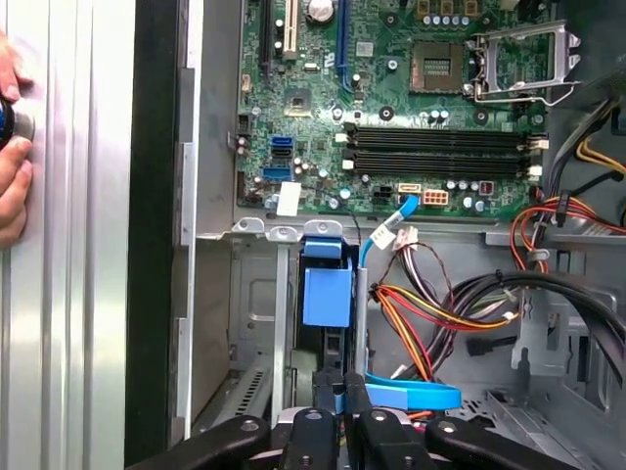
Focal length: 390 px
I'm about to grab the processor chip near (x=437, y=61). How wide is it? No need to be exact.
39 millimeters
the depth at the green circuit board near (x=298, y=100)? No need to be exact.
313 millimeters
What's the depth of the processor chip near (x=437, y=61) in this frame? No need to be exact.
306 millimeters
